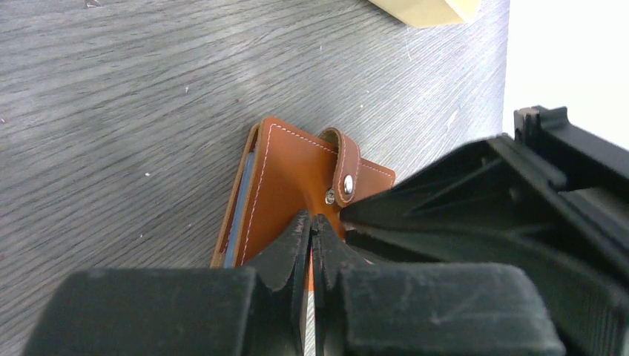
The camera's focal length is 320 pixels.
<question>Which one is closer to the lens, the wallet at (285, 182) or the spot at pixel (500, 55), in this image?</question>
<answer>wallet at (285, 182)</answer>
